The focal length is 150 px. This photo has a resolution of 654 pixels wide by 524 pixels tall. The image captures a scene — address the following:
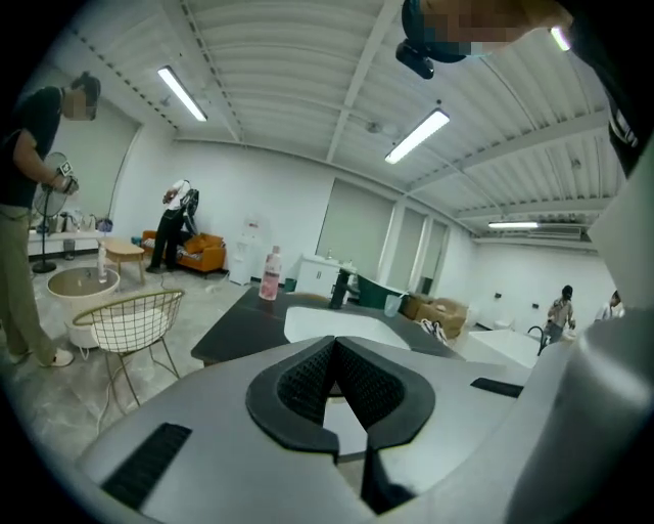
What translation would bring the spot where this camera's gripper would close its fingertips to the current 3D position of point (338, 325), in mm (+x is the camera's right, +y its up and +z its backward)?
(29, -198, -459)

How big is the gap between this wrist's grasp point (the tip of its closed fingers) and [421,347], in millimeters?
529

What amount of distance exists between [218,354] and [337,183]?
10.531ft

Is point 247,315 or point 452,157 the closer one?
point 247,315

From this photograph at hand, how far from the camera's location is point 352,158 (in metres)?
2.572

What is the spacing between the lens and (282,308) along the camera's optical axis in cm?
52.6

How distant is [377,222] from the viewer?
10.286 ft

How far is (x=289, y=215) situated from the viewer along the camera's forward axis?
2799 millimetres

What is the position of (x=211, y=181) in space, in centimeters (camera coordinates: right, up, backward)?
(-237.5, 159.4, -245.5)

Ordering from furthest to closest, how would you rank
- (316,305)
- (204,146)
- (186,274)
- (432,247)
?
(432,247)
(204,146)
(186,274)
(316,305)

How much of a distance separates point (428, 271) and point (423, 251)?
58.1 centimetres

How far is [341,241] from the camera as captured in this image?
9.977 feet

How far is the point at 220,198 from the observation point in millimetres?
2534

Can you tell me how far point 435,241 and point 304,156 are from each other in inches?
141.16

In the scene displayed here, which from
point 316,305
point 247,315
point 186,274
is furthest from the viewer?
point 186,274

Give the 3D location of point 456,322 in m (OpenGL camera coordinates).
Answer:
(2.145, -1.050, -2.070)

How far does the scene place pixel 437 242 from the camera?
3436 mm

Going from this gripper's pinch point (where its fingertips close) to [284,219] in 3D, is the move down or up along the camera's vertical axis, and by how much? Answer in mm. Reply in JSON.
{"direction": "up", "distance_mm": 833}

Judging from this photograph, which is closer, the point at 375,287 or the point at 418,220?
the point at 375,287

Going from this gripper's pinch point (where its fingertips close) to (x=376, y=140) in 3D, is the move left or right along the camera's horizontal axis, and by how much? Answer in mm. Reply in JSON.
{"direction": "right", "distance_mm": 713}

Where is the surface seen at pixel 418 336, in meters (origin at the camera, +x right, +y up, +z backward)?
(0.365, -0.309, -0.544)

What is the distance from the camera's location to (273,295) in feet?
1.854

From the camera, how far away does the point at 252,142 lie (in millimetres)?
2360

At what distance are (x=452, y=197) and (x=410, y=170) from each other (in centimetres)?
121.1

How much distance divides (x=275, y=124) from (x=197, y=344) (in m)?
3.012

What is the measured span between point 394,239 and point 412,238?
1.698 ft

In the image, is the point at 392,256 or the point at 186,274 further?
the point at 392,256
